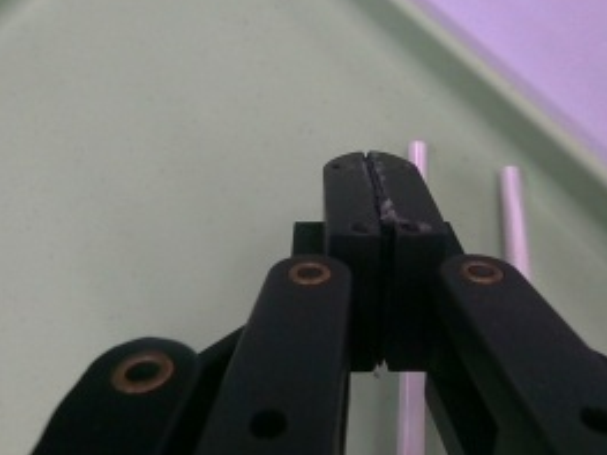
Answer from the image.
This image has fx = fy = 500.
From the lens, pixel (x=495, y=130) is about 10.3 cm away.
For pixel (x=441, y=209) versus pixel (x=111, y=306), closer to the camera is pixel (x=441, y=209).
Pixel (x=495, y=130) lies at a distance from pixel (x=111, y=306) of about 10.0 cm.
